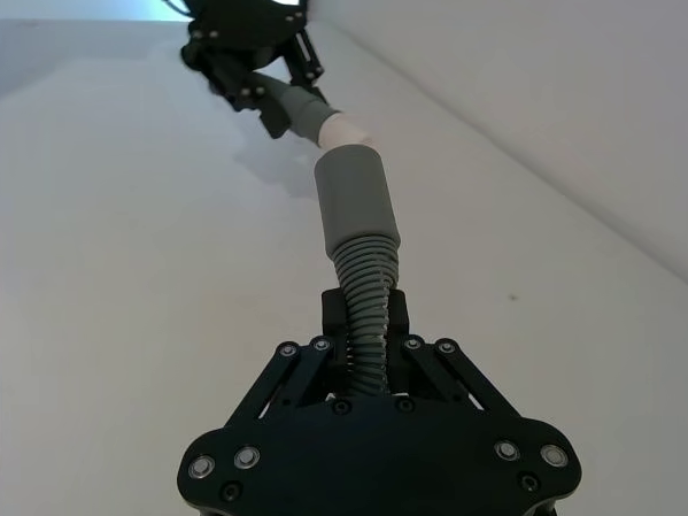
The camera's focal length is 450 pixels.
(1) Does the spot at (230, 155) appear closer to the camera than the spot at (457, 83) in this picture? Write 1 for yes and 0 for no.
Solution: 1
(2) Does the spot at (39, 377) appear closer to the camera than the spot at (584, 401) in this picture? Write 1 for yes and 0 for no.
Solution: 1
(3) Would you say the spot at (435, 276) lies more than 7in from where the camera is? Write 1 for yes and 0 for no.
Solution: 1
(4) distance from camera to the spot at (187, 178)? Answer in inches. Number only.
Solution: 15.6
(5) distance from the spot at (584, 401) to the spot at (677, 141)? Answer in inches. Number only.
Solution: 10.6
